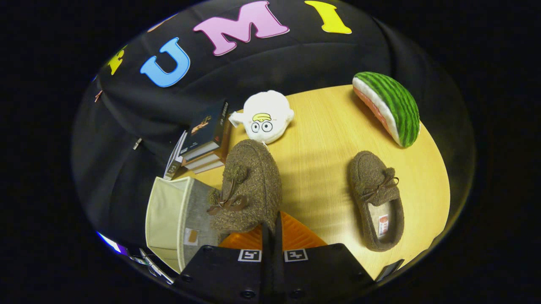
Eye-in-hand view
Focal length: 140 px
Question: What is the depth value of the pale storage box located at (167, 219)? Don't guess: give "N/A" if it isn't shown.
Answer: ~266 mm

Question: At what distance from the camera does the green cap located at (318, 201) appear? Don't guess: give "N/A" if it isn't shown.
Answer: N/A

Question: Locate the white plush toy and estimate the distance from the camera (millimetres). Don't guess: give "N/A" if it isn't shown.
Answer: (265, 116), 359 mm

